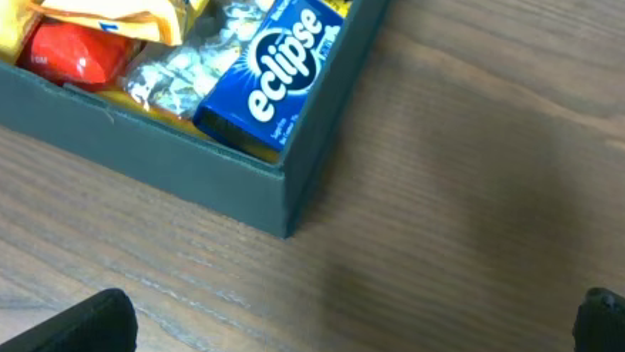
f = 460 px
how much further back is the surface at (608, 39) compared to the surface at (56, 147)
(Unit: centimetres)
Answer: About 4.7 cm.
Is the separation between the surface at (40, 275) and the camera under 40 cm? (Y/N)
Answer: Y.
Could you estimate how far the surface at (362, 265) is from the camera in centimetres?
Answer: About 21.5 cm.
